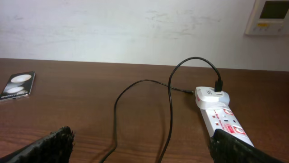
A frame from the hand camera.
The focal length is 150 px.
Prompt: how far do the fingers have to go forward to get to the slack charger seen at column 171, row 109
I need it in centimetres.
Response: 24.5 cm

Prompt: lateral delta fingertips to the slack charger seen at column 171, row 109
I need it in centimetres.
Response: right: 7.0 cm

